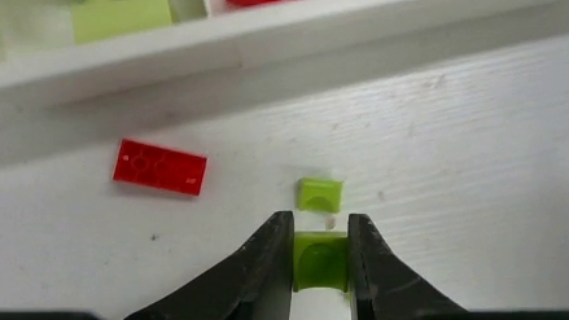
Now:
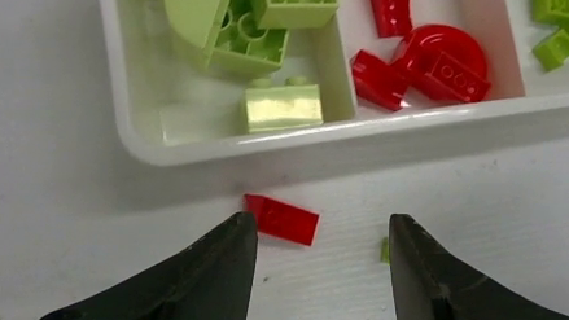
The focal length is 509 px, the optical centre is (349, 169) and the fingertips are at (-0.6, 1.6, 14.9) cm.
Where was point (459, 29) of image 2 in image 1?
out of view
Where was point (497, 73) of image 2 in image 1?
out of view
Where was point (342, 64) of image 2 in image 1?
out of view
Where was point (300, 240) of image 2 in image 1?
[186, 190]
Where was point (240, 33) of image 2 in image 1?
out of view
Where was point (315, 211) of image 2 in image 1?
[202, 153]
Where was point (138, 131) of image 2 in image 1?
out of view
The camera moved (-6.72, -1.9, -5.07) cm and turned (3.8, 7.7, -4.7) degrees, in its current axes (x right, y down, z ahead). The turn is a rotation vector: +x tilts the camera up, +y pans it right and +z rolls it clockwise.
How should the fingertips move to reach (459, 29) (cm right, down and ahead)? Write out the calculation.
Same point in image 1: out of view, so can't triangulate
Depth ≈ 27.6 cm
Right of the camera = (x − centre x) × depth ÷ focal length = (459 − 349) × 27.6 ÷ 509 = 6.0 cm
Down from the camera = (y − centre y) × depth ÷ focal length = (29 − 169) × 27.6 ÷ 509 = -7.6 cm
Offset = (right, down, depth) − fingertips = (6.0, -7.6, 27.6) − (-0.6, 1.6, 14.9) = (6.6, -9.2, 12.7) cm
Between the fingers? no
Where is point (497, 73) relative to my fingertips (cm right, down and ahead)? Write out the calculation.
Same point in image 1: out of view, so can't triangulate
Depth ≈ 25.5 cm
Right of the camera = (x − centre x) × depth ÷ focal length = (497 − 349) × 25.5 ÷ 509 = 7.4 cm
Down from the camera = (y − centre y) × depth ÷ focal length = (73 − 169) × 25.5 ÷ 509 = -4.8 cm
Offset = (right, down, depth) − fingertips = (7.4, -4.8, 25.5) − (-0.6, 1.6, 14.9) = (8.0, -6.4, 10.6) cm
Between the fingers? no
